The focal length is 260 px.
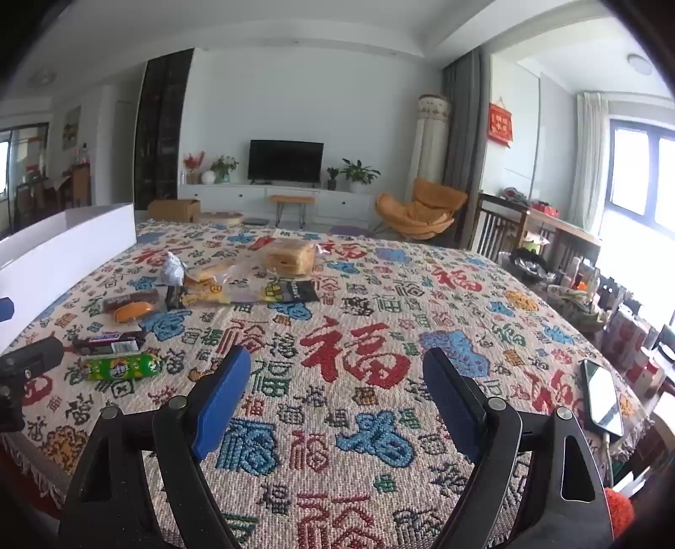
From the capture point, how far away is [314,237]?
69.0 cm

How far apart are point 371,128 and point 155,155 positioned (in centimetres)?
274.8

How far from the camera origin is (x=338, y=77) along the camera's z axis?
241.6cm

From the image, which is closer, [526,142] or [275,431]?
[275,431]

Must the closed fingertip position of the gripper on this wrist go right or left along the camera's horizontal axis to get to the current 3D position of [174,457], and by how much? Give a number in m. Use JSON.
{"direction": "left", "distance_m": 0.040}

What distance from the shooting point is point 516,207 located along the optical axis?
167.2 centimetres

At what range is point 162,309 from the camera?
11.82 inches

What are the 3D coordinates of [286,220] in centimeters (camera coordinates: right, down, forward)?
(-54.3, -67.5, 287.7)

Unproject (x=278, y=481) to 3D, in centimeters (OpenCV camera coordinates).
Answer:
(-4.0, 14.3, 14.2)

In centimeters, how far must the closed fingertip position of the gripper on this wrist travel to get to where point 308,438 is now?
10.8

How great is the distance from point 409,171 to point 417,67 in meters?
1.473

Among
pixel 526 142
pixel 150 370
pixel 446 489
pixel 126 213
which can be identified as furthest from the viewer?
pixel 526 142

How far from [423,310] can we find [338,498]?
313 millimetres

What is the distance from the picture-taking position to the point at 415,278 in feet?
1.673

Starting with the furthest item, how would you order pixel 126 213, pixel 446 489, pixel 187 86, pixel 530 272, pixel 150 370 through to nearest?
1. pixel 187 86
2. pixel 530 272
3. pixel 126 213
4. pixel 150 370
5. pixel 446 489

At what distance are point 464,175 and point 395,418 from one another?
272.2 cm

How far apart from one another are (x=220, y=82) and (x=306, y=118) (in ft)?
4.072

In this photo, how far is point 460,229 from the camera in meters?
2.484

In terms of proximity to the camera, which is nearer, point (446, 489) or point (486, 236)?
point (446, 489)

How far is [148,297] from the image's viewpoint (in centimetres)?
30.7

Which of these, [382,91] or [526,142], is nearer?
[526,142]

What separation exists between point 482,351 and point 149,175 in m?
3.794

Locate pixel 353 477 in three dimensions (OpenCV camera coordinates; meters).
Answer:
(0.014, 0.146, 0.152)

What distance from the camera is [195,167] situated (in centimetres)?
274.2

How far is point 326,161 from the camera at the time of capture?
284.5 centimetres

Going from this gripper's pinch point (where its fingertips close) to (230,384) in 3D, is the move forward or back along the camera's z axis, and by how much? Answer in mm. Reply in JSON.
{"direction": "back", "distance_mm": 46}

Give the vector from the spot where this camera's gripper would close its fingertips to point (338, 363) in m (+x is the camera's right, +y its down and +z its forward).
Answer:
(0.004, 0.054, 0.143)
